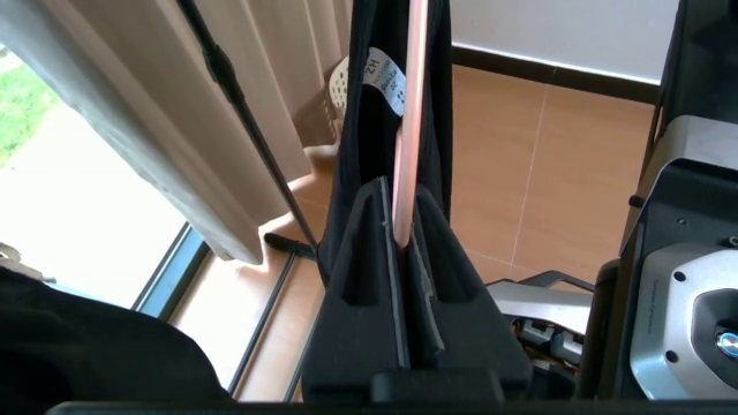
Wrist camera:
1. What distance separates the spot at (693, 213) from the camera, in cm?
~32.0 cm.
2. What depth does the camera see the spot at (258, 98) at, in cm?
~99.0 cm.
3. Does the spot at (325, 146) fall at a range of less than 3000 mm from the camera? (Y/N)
Y.
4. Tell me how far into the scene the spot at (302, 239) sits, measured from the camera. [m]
~1.315 m.
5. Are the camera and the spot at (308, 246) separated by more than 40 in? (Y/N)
Y.
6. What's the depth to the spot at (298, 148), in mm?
~1263 mm.
